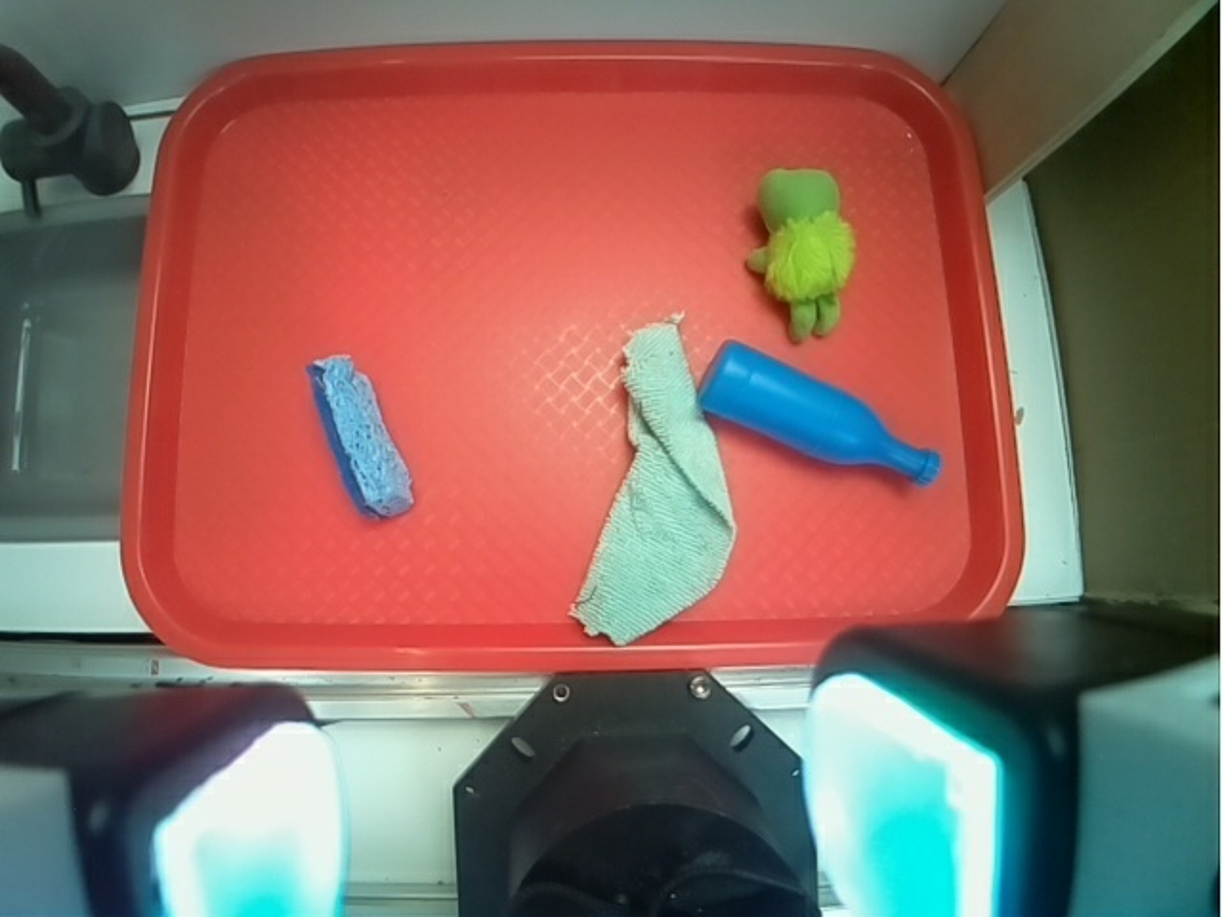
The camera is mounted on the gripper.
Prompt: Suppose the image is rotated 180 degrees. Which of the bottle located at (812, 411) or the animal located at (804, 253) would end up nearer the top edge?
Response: the bottle

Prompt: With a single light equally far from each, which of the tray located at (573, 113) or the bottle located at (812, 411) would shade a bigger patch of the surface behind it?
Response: the tray

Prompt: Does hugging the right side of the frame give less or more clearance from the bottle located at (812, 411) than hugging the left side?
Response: less

